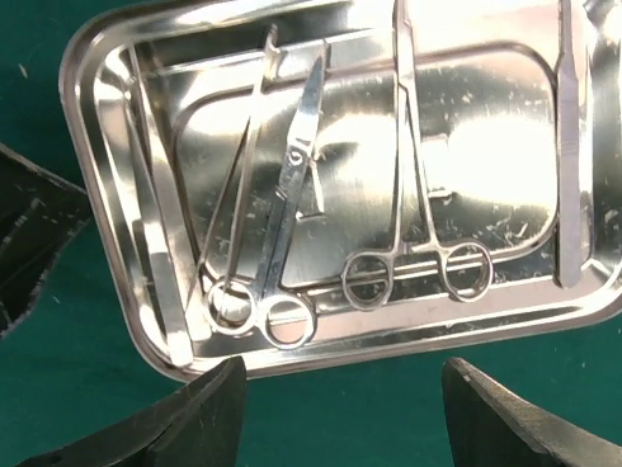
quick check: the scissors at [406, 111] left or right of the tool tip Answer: Right
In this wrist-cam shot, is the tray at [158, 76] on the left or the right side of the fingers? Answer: Left
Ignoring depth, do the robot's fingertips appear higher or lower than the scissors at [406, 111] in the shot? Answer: Lower
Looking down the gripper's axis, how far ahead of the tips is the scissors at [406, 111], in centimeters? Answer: 12.5 cm
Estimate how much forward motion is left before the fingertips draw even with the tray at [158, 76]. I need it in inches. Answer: 5.2 in
